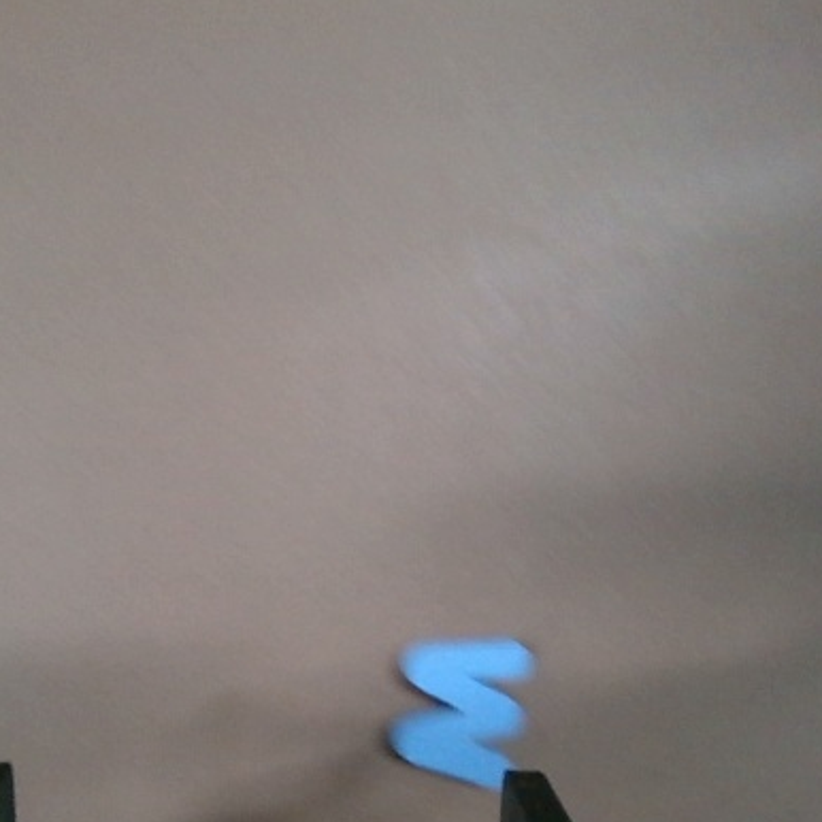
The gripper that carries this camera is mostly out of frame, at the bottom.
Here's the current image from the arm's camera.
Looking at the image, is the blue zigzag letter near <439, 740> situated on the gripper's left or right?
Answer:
Right.
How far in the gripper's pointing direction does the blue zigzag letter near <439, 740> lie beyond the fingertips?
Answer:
0.047 meters.
